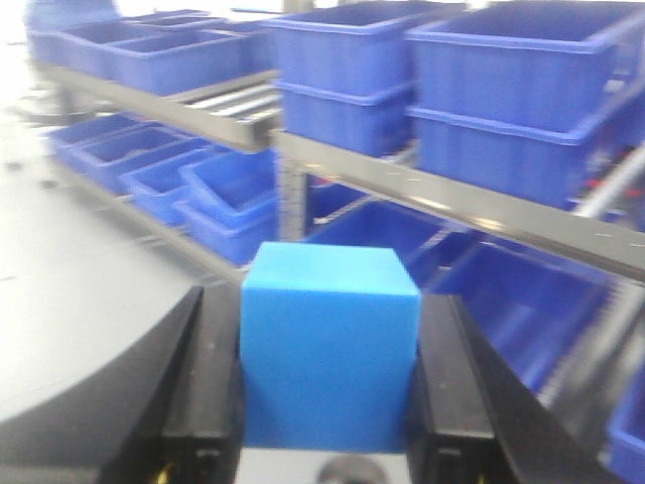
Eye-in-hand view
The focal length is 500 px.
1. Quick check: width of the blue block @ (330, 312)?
3.2 cm
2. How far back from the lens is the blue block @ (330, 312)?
9.2 cm
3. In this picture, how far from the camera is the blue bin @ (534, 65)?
85.6 cm
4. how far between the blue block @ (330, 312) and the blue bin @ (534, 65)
89.5 cm
